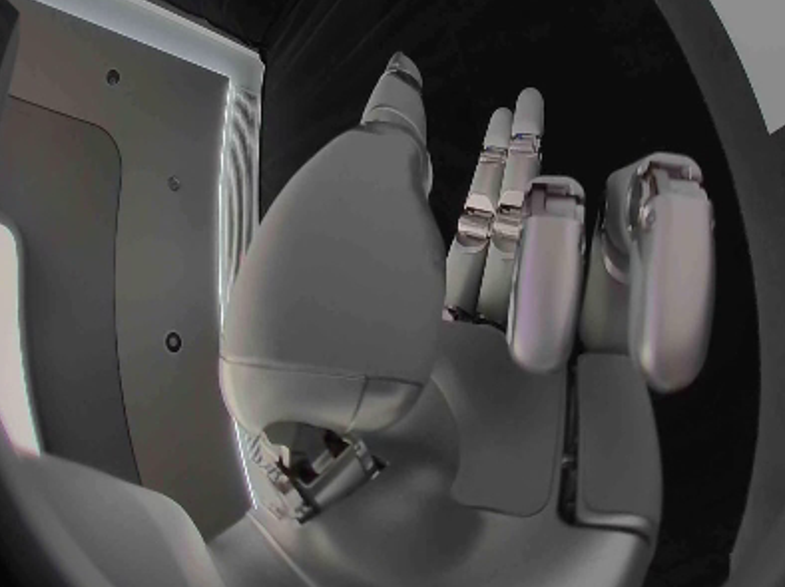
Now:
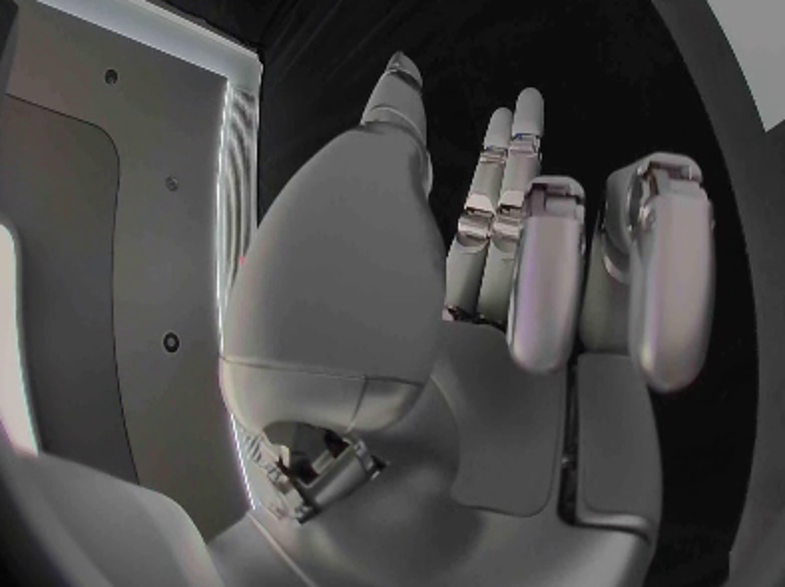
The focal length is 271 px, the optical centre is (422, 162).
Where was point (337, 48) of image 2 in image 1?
[339, 48]
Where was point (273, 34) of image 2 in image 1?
[275, 34]
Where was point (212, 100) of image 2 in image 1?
[214, 100]
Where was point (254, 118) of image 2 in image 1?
[256, 117]
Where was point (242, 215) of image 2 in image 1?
[243, 215]
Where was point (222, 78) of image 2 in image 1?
[224, 78]
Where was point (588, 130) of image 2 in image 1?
[590, 131]
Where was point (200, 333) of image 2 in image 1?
[201, 332]
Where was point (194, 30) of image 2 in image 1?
[195, 30]
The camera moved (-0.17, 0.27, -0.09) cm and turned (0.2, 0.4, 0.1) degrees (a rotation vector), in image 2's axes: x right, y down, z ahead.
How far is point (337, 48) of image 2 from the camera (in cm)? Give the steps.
In image 1: (339, 48)
Lens distortion: too large to triangulate
Depth ≈ 84.8 cm
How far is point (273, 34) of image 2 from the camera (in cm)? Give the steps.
In image 1: (275, 34)
Lens distortion: too large to triangulate
Depth ≈ 120.3 cm
